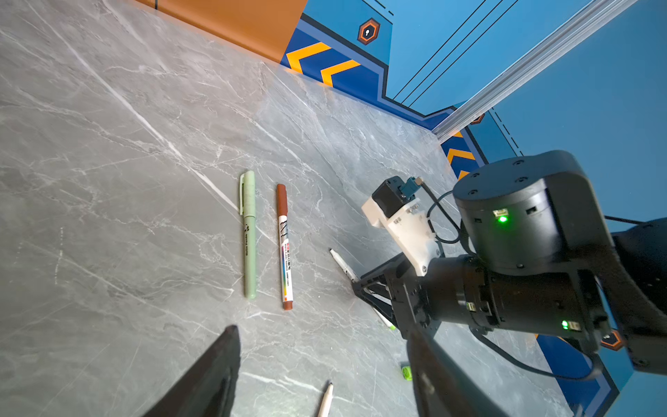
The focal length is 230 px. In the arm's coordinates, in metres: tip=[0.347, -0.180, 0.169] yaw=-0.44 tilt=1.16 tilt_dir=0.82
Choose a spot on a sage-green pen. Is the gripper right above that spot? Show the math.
Sage-green pen: at (246, 187)
Where the gripper would land: (225, 356)
Gap right in the picture ≈ -0.016 m (as if seen from straight overhead; perspective puts the point's pixel right of the landing spot)
Gap up in the picture ≈ 0.157 m
Picture right, in the arm's axes = (cos(yaw), sin(yaw)) = (cos(-0.44), sin(-0.44)) = (0.905, -0.426)
Picture up, in the arm's axes = (-sin(yaw), cos(yaw)) = (0.426, 0.905)
Move = gap right × picture right + gap up × picture up = -0.016 × (0.905, -0.426) + 0.157 × (0.426, 0.905) = (0.052, 0.149) m
New position = tip + move = (0.347, -0.180) + (0.052, 0.149) = (0.399, -0.031) m
Length of the move = √(0.052² + 0.149²) = 0.158 m
Lined up (within 0.02 m)? 0.158 ≥ 0.02, so no
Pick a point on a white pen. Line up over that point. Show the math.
White pen: at (341, 262)
Where the gripper would land: (225, 356)
Gap right in the picture ≈ 0.123 m
Gap up in the picture ≈ 0.101 m
Picture right, in the arm's axes = (cos(yaw), sin(yaw)) = (cos(-0.44), sin(-0.44)) = (0.905, -0.426)
Picture up, in the arm's axes = (-sin(yaw), cos(yaw)) = (0.426, 0.905)
Move = gap right × picture right + gap up × picture up = 0.123 × (0.905, -0.426) + 0.101 × (0.426, 0.905) = (0.154, 0.039) m
New position = tip + move = (0.347, -0.180) + (0.154, 0.039) = (0.501, -0.141) m
Length of the move = √(0.154² + 0.039²) = 0.159 m
Lined up to begin with (within 0.02 m)? 0.159 ≥ 0.02, so no
